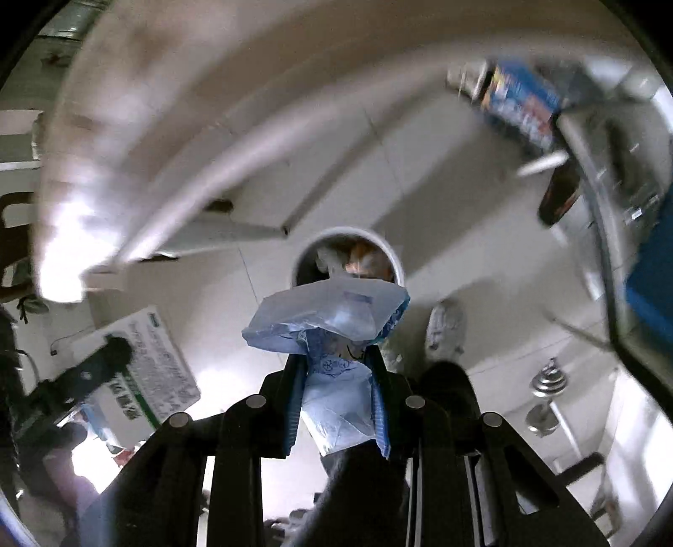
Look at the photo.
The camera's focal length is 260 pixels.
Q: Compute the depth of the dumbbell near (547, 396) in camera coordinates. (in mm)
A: 603
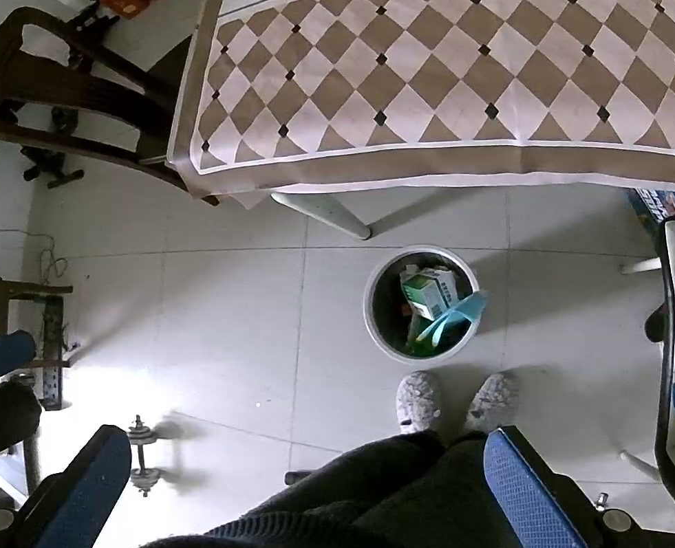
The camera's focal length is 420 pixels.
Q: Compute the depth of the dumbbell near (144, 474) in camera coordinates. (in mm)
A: 1420
